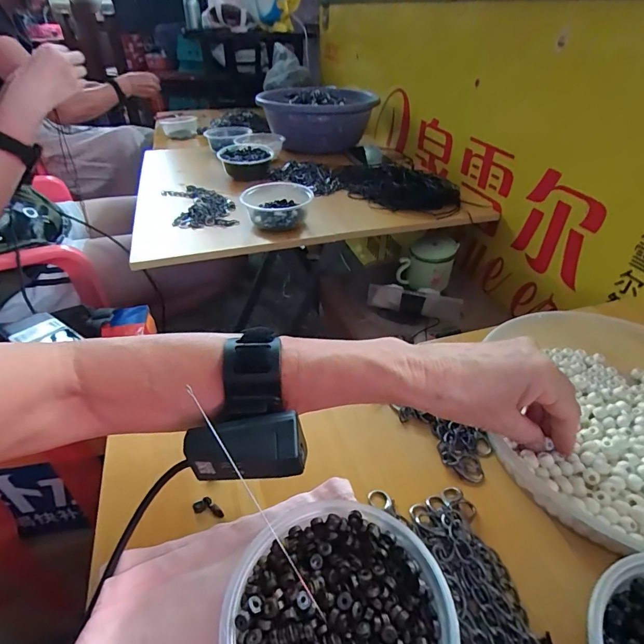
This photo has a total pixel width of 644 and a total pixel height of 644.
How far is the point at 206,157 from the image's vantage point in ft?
3.099

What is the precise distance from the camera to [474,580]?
24.1cm

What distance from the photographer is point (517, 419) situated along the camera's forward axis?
0.884 ft

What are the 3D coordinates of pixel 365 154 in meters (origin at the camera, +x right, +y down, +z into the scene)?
(0.105, -0.403, 0.976)

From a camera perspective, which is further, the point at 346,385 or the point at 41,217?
the point at 41,217

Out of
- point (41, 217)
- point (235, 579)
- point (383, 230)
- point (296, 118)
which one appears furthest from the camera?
point (296, 118)

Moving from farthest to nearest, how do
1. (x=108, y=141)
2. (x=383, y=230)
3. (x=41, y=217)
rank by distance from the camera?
1. (x=108, y=141)
2. (x=41, y=217)
3. (x=383, y=230)

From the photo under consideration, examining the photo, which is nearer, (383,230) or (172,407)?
(172,407)

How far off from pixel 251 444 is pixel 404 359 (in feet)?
0.355

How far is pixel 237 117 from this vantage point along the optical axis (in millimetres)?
1221

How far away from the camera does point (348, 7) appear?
1.072 meters

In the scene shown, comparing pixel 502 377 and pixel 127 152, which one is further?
pixel 127 152

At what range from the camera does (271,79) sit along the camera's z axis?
1.237m

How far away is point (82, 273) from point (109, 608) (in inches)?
25.20

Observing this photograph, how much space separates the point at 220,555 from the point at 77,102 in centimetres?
125.5

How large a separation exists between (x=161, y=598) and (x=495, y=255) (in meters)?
0.697

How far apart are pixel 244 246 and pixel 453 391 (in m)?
0.422

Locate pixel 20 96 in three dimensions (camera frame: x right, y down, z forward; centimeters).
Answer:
(-48.1, -35.9, 64.8)

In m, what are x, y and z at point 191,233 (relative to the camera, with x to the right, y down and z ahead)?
(-0.205, -0.138, 0.638)

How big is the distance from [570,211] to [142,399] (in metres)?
0.583

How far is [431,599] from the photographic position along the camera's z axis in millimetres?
208

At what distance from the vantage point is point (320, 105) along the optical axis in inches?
34.73

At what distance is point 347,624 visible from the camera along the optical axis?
20.6cm
